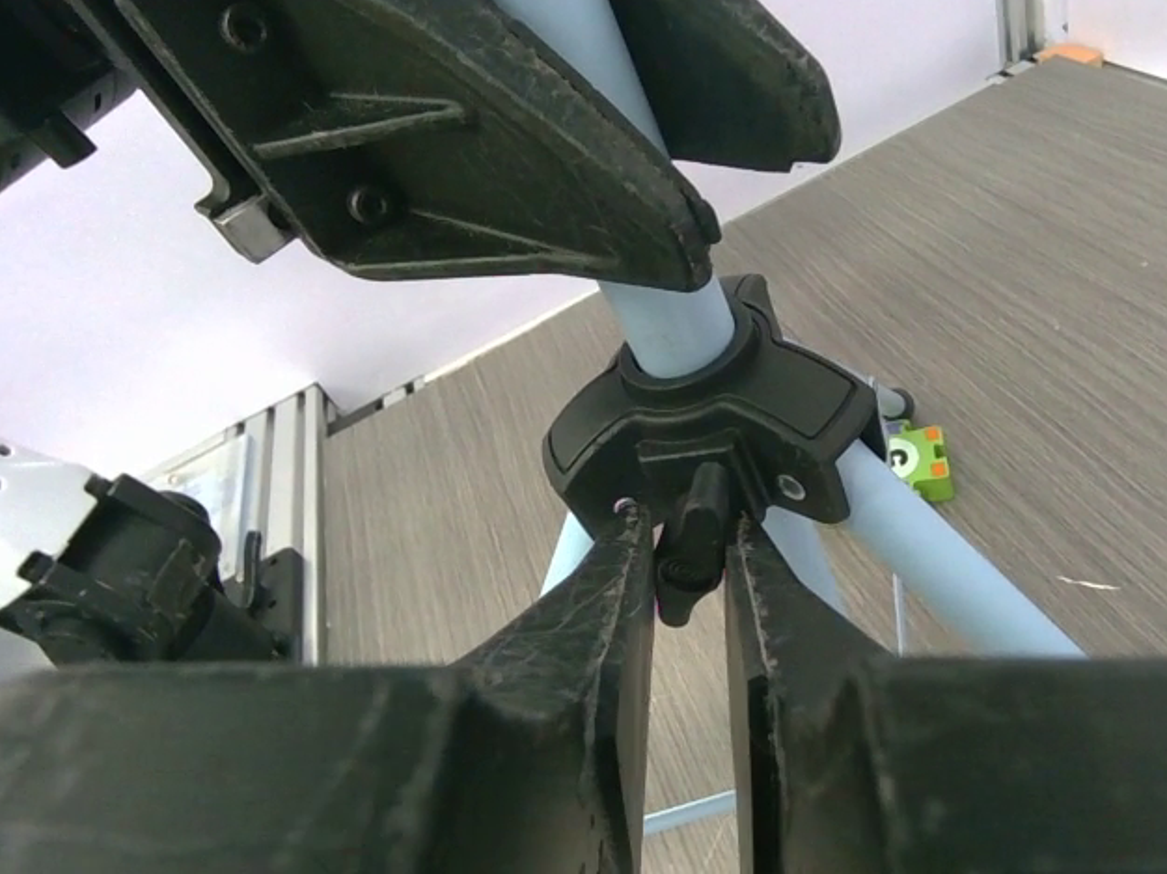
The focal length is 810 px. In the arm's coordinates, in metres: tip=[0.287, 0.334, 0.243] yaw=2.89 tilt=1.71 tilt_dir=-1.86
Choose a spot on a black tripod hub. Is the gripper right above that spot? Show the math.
Black tripod hub: pixel (709, 420)
Spot straight below the gripper: (689, 534)
Gap right in the image ~ 0.011 m
Gap up in the image ~ 0.002 m
Image right, in the arm's axes = (cos(yaw), sin(yaw)) = (cos(2.89), sin(2.89)) = (-0.969, 0.249)
Image up, in the arm's axes = (-sin(yaw), cos(yaw)) = (-0.249, -0.969)
Move = gap right * image right + gap up * image up = 0.011 * (-0.969, 0.249) + 0.002 * (-0.249, -0.969) = (-0.011, 0.001) m
Target = tip + move = (0.287, 0.334) + (-0.011, 0.001) = (0.276, 0.335) m
Length of the move = sqrt((-0.011)**2 + 0.001**2) = 0.011 m
Lined up (within 0.02 m)? 0.011 < 0.02, so yes
